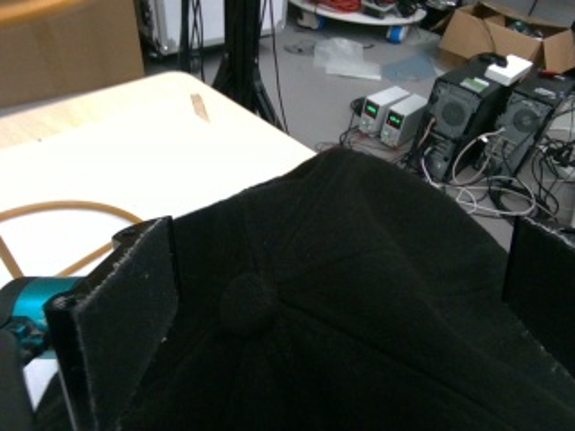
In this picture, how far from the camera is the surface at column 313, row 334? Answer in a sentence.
The depth of the surface at column 313, row 334 is 11.2 centimetres.

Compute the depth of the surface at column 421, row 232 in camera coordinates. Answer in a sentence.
From the lens, the surface at column 421, row 232 is about 16.6 centimetres away.

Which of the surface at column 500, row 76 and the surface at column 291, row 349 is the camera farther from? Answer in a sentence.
Seen from the camera, of the surface at column 500, row 76 and the surface at column 291, row 349 the further one is the surface at column 500, row 76.

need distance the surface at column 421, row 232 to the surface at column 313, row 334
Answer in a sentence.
The distance from the surface at column 421, row 232 to the surface at column 313, row 334 is 7.9 centimetres.

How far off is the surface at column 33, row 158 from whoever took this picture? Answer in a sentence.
In camera coordinates, the surface at column 33, row 158 has a depth of 33.4 centimetres.

